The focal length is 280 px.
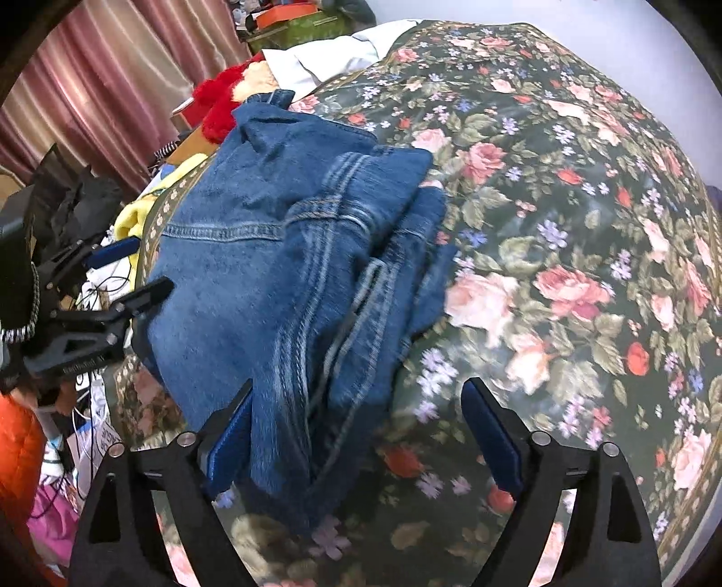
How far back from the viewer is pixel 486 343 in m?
0.162

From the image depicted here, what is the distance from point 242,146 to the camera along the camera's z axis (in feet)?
0.673

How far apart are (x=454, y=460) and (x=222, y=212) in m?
0.227

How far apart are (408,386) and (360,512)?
0.082 meters

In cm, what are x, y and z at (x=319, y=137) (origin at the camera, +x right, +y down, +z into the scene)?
(-3.4, -12.6, 18.0)

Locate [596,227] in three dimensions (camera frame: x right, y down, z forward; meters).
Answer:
(0.193, -0.064, 0.163)

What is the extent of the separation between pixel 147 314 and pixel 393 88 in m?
0.394

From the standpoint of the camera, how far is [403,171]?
162 millimetres

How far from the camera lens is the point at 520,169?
0.210 m

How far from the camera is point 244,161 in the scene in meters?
0.197

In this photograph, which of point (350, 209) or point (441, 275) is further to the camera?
point (441, 275)

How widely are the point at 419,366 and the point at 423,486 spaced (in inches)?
2.87

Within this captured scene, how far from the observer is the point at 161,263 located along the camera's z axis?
0.596 feet

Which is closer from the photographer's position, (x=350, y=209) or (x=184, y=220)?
(x=350, y=209)

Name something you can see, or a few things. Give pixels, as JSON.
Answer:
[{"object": "jacket", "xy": [279, 252]}]

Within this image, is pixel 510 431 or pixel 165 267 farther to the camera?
pixel 165 267

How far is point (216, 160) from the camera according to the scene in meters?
0.209

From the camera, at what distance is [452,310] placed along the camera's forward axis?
181 mm
